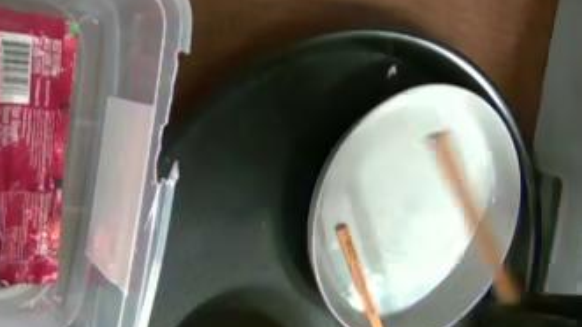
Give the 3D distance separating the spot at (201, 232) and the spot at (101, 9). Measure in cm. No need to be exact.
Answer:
Roughly 14 centimeters.
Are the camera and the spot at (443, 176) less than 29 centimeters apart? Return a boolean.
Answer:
False
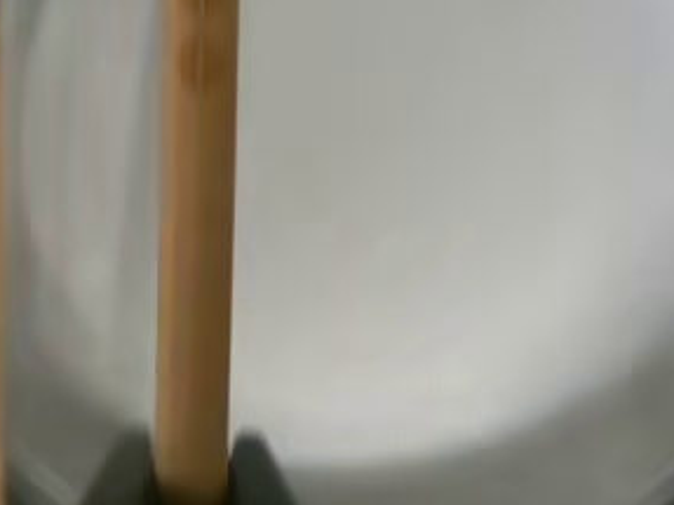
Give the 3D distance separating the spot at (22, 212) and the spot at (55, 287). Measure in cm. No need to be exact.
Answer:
Roughly 2 centimeters.
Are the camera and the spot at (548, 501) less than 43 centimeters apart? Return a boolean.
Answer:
True
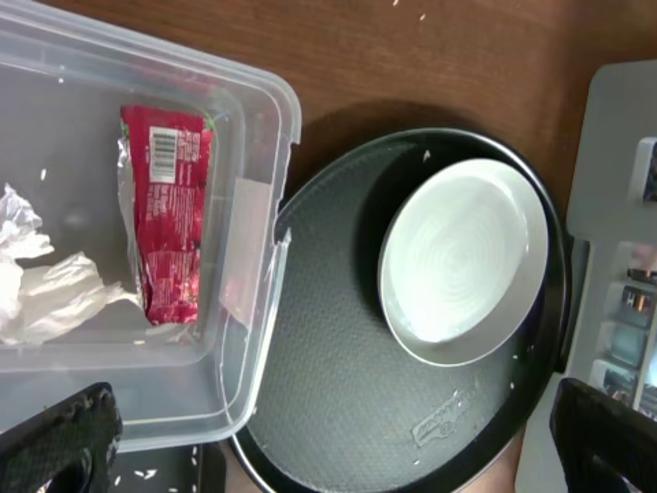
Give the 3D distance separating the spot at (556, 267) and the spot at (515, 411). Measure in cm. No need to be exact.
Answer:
Roughly 16 centimeters.
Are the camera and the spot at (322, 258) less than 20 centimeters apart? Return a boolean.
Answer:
False
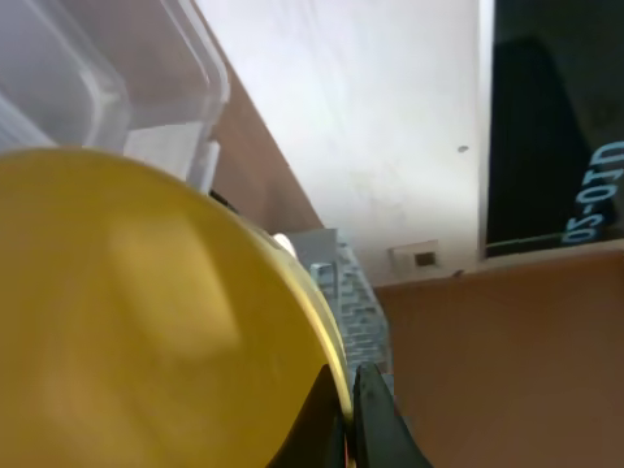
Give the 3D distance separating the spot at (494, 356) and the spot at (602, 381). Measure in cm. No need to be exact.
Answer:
Roughly 24 centimeters.
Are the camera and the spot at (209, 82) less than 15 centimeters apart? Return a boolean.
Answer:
False
